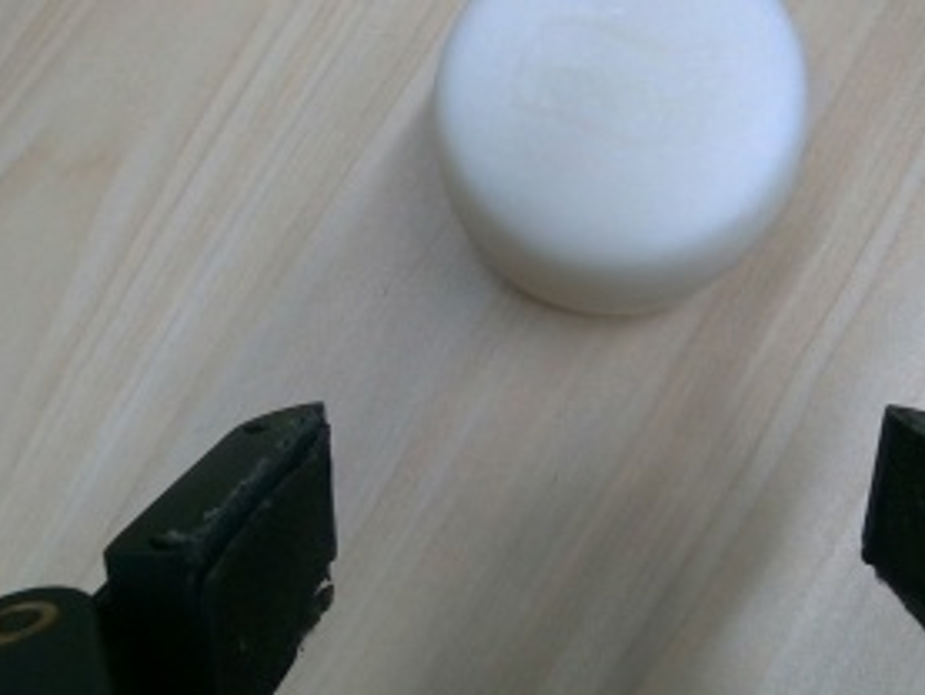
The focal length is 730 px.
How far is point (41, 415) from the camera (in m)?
0.158
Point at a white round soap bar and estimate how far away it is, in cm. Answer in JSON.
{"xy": [619, 105], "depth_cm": 11.9}
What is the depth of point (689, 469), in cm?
14.7
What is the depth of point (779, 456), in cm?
14.6
